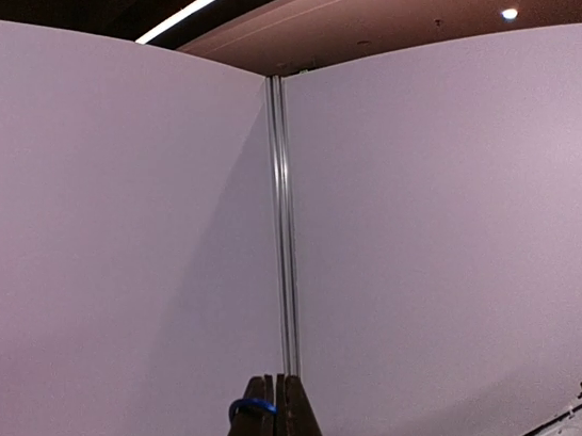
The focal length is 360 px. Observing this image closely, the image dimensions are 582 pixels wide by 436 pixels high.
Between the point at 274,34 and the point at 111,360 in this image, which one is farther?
the point at 274,34

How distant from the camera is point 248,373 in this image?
75.3 centimetres

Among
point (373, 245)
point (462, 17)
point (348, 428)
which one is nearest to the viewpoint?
point (373, 245)

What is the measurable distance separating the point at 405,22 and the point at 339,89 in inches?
96.67

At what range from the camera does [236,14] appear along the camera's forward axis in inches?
103.81

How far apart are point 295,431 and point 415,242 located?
637 mm

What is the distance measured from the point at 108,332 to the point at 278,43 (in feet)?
10.267

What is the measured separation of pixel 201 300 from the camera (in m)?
0.648

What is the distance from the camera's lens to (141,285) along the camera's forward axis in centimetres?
54.5

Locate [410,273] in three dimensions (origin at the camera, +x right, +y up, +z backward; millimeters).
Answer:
(231, -107, -671)

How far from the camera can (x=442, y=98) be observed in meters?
0.598

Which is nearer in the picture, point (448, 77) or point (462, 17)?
point (448, 77)

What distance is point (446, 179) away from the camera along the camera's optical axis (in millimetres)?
614

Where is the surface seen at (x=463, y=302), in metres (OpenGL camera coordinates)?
(0.318, -0.156, -0.610)

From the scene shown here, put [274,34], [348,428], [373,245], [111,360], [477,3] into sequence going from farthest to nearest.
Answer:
[274,34] > [477,3] > [348,428] > [373,245] > [111,360]

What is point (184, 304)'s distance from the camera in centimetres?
61.6

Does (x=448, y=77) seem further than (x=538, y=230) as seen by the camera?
Yes

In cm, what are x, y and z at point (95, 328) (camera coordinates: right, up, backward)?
(-29.3, -17.0, -47.7)

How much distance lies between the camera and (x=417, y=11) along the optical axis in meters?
2.382

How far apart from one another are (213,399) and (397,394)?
0.386 metres

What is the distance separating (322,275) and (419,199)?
10.77 inches

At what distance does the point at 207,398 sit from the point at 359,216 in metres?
0.477

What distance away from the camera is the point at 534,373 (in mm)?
528
